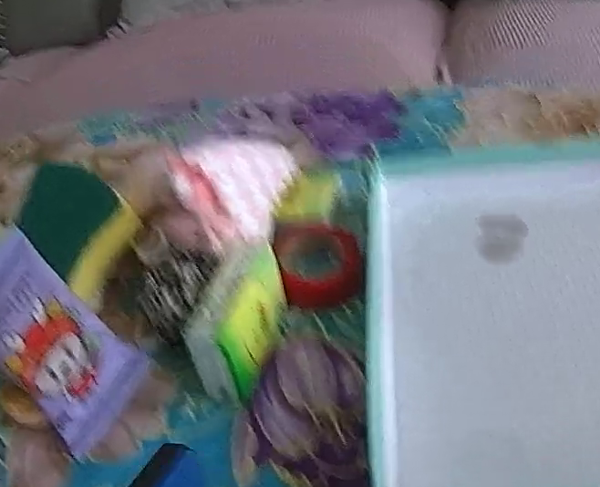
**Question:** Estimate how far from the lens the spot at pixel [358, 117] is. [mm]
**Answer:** 472

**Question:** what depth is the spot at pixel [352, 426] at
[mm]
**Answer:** 232

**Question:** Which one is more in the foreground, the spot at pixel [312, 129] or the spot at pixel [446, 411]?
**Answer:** spot at pixel [446, 411]

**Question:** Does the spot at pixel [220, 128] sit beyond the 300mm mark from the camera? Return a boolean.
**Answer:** True

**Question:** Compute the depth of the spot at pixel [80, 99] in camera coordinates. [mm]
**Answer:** 713

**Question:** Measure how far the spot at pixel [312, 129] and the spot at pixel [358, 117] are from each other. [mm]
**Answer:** 42

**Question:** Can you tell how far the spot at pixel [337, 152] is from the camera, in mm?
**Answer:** 424

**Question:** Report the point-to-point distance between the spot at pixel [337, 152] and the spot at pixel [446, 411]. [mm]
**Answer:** 247

